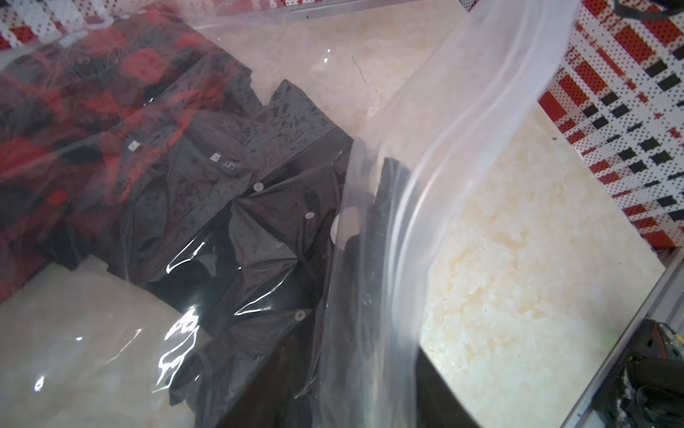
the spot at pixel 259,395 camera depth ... 6.5 cm
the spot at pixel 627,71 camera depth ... 45.2 cm
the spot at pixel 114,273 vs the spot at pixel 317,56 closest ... the spot at pixel 114,273
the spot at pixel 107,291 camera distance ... 24.4 cm
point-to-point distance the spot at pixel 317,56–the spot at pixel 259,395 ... 45.8 cm
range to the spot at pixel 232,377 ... 23.4 cm
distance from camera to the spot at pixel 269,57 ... 38.6 cm
